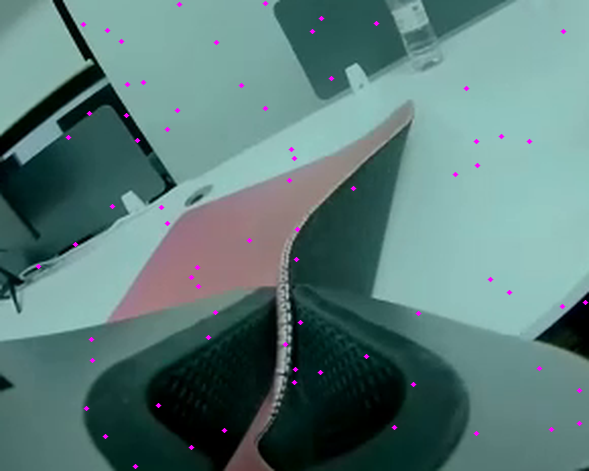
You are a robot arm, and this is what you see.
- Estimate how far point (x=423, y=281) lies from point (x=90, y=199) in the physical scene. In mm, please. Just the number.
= 735
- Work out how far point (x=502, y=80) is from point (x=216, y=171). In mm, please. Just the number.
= 570
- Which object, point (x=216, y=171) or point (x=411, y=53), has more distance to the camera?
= point (x=216, y=171)
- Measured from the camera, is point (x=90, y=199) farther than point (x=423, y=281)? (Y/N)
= Y
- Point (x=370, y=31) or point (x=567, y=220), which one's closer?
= point (x=567, y=220)
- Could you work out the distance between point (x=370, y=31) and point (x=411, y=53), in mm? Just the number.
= 111
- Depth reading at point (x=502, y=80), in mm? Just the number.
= 348
